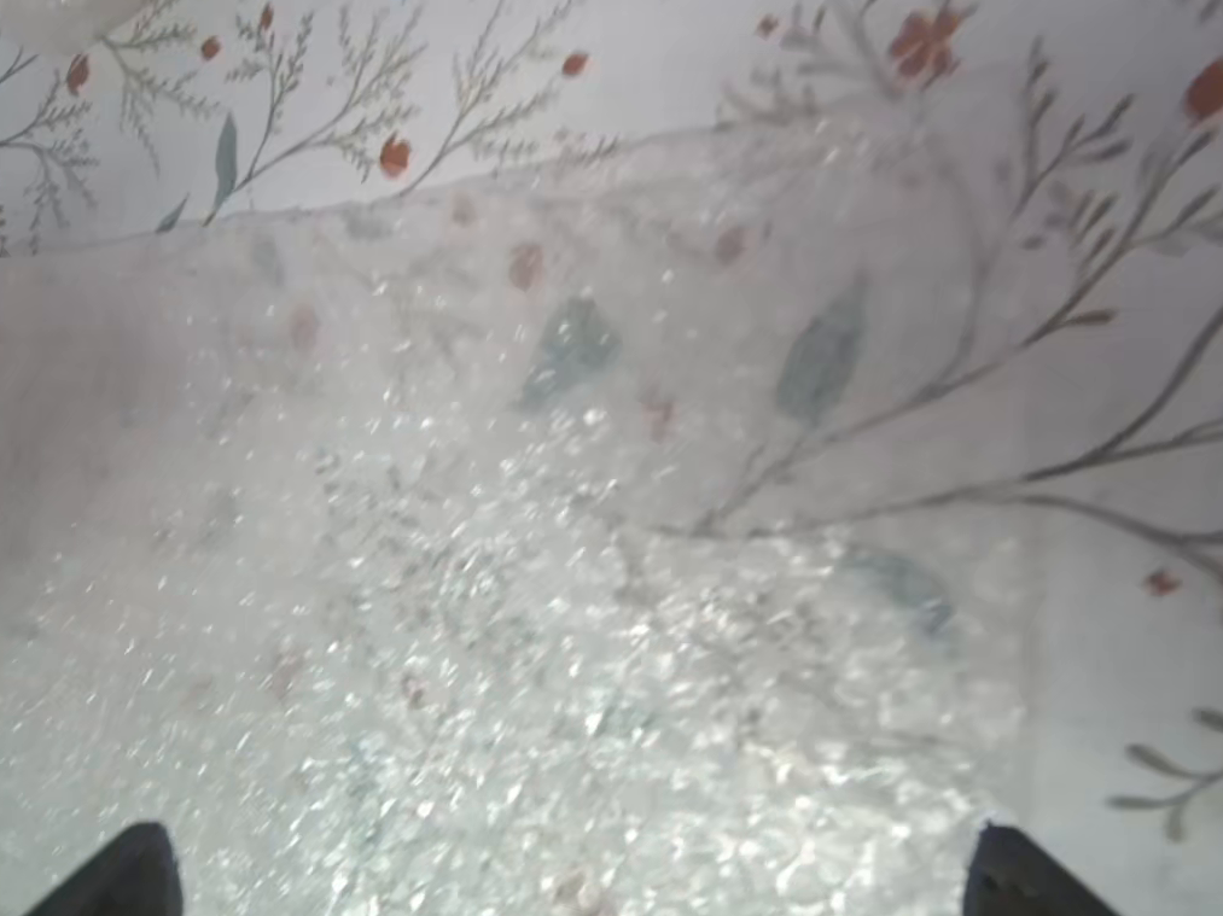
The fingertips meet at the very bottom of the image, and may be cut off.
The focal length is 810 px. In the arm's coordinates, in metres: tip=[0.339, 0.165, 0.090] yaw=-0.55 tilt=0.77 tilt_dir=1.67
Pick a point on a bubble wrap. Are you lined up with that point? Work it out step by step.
Bubble wrap: pixel (571, 770)
Going straight down, the gripper lands at: (781, 734)
Gap right in the picture ≈ -0.050 m
Gap up in the picture ≈ -0.013 m
Picture right, in the arm's axes = (cos(yaw), sin(yaw)) = (cos(-0.55), sin(-0.55)) = (0.853, -0.523)
Picture up, in the arm's axes = (-sin(yaw), cos(yaw)) = (0.523, 0.853)
Move = gap right * picture right + gap up * picture up = -0.050 * (0.853, -0.523) + (-0.013) * (0.523, 0.853) = (-0.049, 0.015) m
Goal = tip + move = (0.339, 0.165) + (-0.049, 0.015) = (0.290, 0.180) m
Distance to move = sqrt((-0.049)^2 + 0.015^2) = 0.051 m
Lined up (within 0.02 m)? 0.051 >= 0.02, so no
